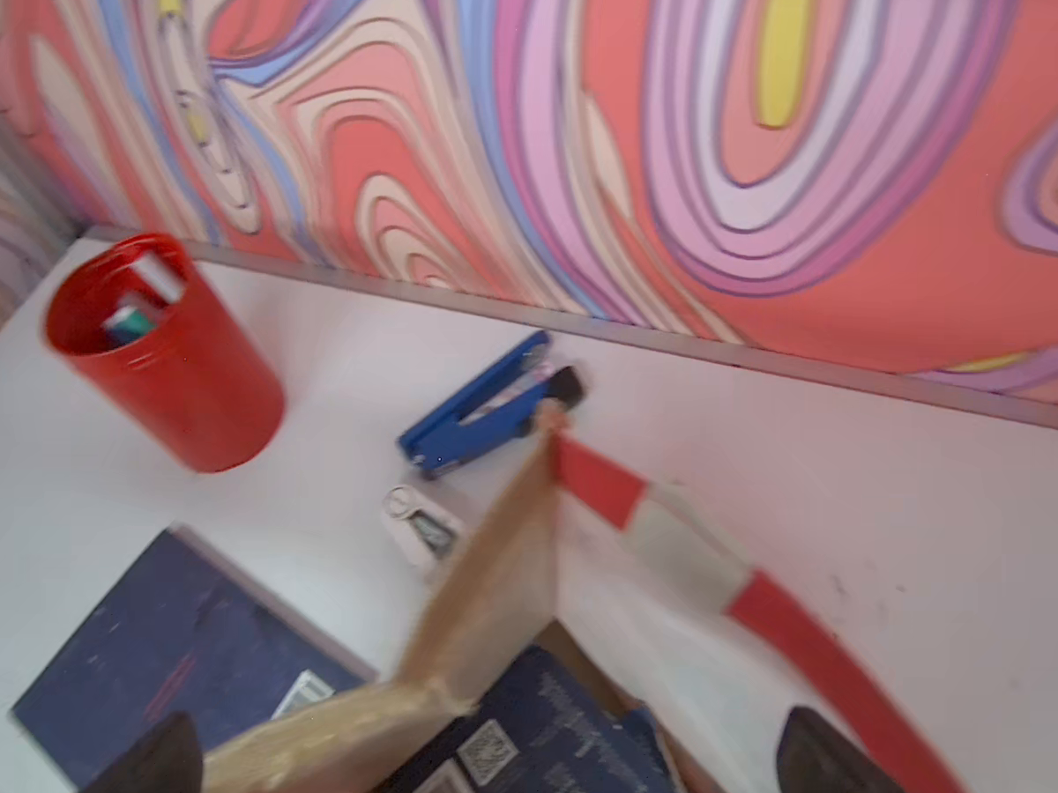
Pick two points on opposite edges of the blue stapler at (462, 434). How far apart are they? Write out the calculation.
Actual size ≈ 12.8 cm
Edge pixels: (417, 468), (547, 374)
Apparent size = √((547 - 417)² + (468 - 374)²) = 160 px
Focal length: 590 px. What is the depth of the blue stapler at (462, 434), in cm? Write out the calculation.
Depth = focal length × actual size / apparent size = 590 × 12.8 / 160 = 47.2 cm
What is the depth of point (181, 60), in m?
0.501
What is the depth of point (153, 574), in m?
0.459
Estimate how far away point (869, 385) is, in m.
0.486
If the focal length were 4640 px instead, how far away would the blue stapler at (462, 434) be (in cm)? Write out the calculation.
Depth = focal length × actual size / apparent size = 4640 × 12.8 / 160 = 371.2 cm
